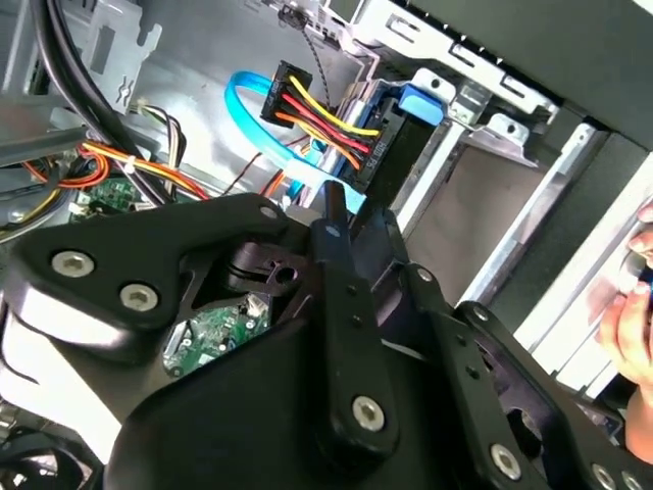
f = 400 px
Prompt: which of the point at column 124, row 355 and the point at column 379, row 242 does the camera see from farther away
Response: the point at column 379, row 242

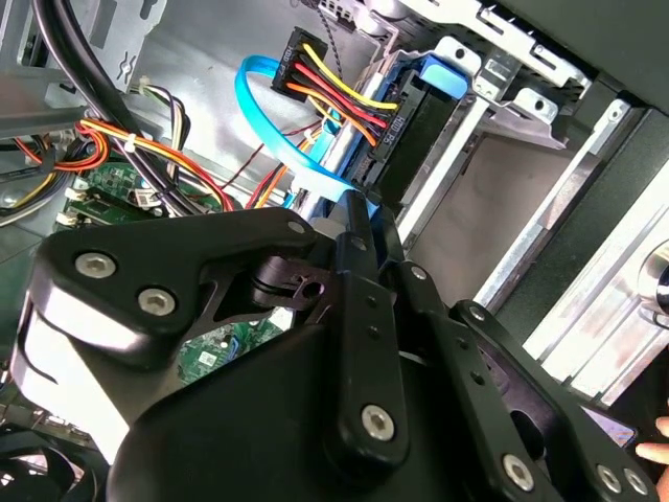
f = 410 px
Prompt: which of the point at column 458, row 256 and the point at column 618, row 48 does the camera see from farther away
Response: the point at column 458, row 256

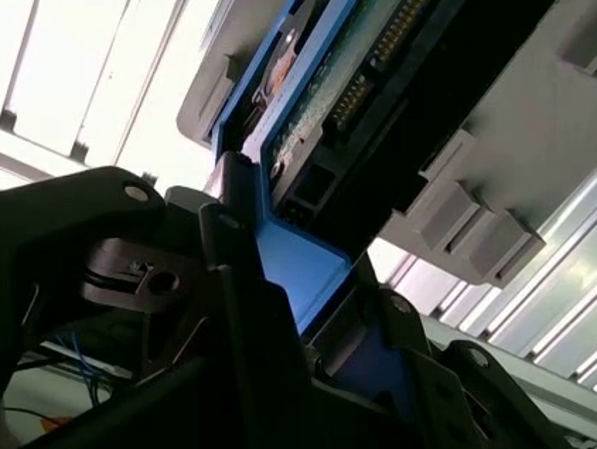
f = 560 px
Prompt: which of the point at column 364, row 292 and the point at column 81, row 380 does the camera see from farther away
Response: the point at column 81, row 380

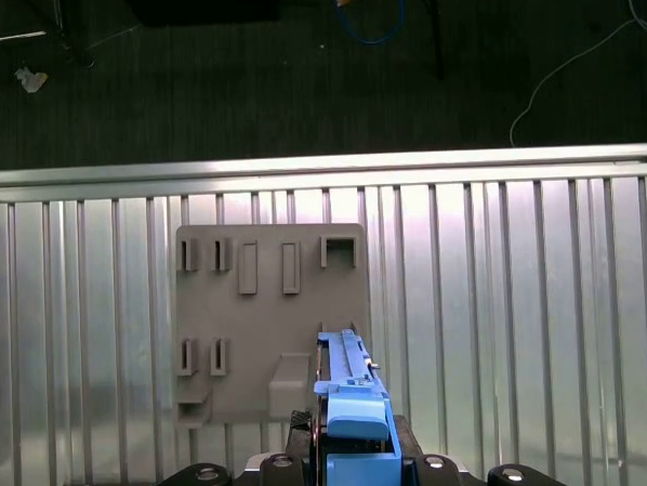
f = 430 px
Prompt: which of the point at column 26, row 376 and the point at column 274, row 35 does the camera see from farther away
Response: the point at column 274, row 35

